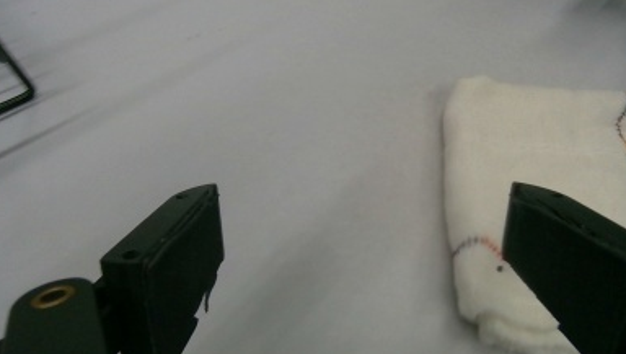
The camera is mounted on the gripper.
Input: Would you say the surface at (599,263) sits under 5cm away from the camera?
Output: nope
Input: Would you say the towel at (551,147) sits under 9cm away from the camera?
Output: nope
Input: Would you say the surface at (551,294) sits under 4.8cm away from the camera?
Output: nope
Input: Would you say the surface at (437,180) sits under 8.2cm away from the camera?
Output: nope
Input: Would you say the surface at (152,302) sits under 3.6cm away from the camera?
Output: nope
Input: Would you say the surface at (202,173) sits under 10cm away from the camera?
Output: nope
